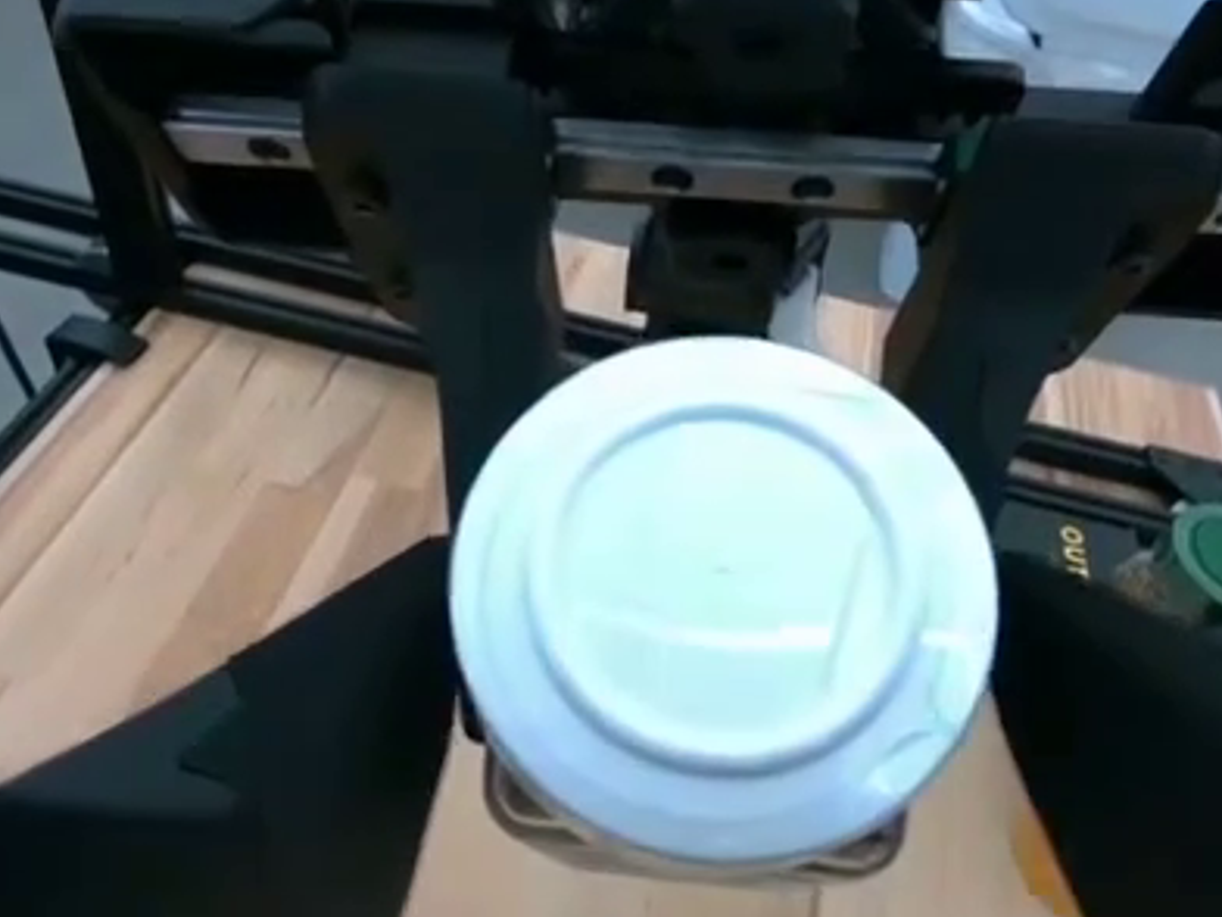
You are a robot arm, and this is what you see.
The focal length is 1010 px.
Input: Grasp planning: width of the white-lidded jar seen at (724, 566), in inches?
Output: That'd be about 1.7 inches.
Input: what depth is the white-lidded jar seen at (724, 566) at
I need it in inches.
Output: 3.2 inches or so.
